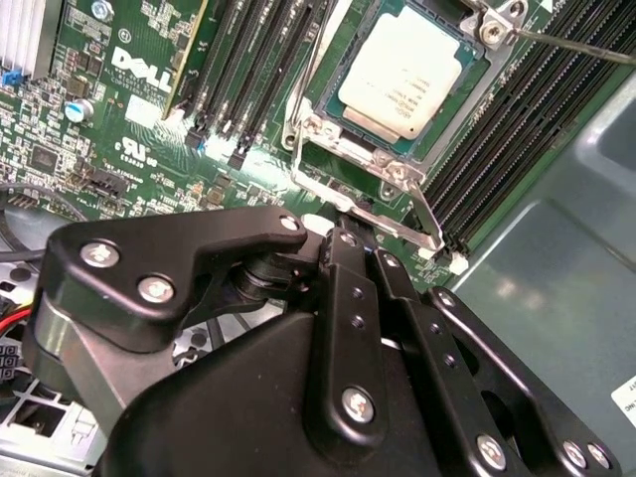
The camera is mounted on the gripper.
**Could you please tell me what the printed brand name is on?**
The green circuit board

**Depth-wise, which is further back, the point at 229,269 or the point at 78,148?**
the point at 78,148

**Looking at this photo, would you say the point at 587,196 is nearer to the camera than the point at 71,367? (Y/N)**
N

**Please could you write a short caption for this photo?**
A black gripper works near the processor socket of a Dell motherboard.

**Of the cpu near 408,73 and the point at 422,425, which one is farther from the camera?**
the cpu near 408,73

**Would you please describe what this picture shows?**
A black robotic gripper reaches over a green Dell computer motherboard with a processor in its socket, metal locking levers and rows of black slots.

